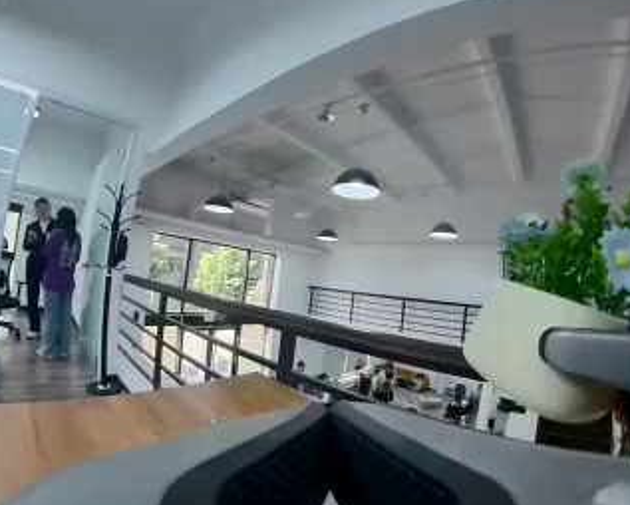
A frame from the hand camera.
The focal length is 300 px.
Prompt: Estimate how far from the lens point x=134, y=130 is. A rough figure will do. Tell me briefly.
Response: Roughly 8 feet from the viewpoint.

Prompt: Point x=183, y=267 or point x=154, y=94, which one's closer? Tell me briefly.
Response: The closer one is point x=154, y=94.

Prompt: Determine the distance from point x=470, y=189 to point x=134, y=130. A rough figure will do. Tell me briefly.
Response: Around 21 feet, point to point.

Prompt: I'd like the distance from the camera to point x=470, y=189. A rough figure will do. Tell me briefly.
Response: Around 20 feet.

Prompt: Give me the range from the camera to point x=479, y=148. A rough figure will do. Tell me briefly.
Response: It's about 15 feet away.

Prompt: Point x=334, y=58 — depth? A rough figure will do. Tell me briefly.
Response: It's 4 feet away.

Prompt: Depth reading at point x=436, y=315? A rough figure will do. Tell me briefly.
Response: 21 feet.

